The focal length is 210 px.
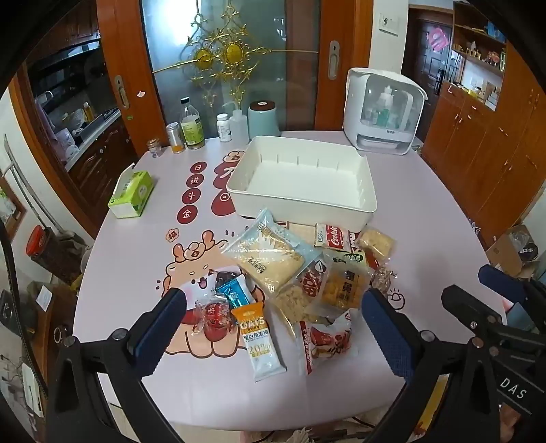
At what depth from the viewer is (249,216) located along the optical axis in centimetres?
48.0

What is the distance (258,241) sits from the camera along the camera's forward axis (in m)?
0.394

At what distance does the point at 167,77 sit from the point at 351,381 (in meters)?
0.982

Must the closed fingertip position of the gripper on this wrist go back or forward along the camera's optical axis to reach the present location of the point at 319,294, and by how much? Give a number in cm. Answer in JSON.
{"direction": "forward", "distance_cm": 19.0}

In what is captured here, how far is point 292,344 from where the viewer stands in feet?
1.019

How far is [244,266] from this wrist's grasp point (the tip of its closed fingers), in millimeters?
256

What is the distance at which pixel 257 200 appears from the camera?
42.1 cm

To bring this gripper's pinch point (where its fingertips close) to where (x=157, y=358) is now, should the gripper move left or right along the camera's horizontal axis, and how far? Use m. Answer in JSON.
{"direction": "left", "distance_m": 0.050}

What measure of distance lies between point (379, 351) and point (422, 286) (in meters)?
0.176

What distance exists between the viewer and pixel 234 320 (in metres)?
0.327

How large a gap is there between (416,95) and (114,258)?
3.336ft

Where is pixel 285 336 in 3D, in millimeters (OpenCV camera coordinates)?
(23, 177, 320)

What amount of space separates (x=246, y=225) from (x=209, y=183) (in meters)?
0.196

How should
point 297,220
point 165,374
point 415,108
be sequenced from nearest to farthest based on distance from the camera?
point 165,374 < point 297,220 < point 415,108

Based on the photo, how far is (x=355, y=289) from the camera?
321 mm

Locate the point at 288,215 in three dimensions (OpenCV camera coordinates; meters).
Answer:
(0.035, -0.033, 0.440)

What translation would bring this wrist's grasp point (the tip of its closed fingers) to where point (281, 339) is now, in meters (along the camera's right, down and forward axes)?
(0.016, 0.147, 0.186)

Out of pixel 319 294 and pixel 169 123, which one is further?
pixel 169 123

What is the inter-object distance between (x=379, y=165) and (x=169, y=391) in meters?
0.811

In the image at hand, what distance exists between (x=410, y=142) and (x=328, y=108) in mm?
339

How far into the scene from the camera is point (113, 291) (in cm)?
36.3

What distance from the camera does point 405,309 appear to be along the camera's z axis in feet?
1.080

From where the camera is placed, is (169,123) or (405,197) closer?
(405,197)

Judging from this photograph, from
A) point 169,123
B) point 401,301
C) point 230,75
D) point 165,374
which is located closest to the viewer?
point 165,374

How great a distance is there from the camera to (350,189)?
1.742ft

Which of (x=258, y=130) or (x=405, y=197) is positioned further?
(x=258, y=130)

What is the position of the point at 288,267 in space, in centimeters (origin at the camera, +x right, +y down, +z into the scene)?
(3.0, 6.6, 37.1)
